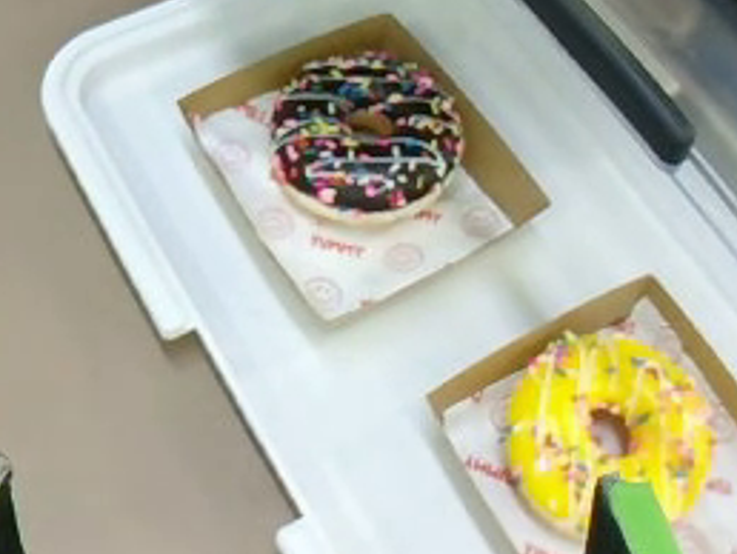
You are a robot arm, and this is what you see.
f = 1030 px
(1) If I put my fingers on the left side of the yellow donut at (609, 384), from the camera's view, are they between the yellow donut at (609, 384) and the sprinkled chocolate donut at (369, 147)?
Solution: yes
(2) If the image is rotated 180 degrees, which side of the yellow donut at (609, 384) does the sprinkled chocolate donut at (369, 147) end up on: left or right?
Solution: right
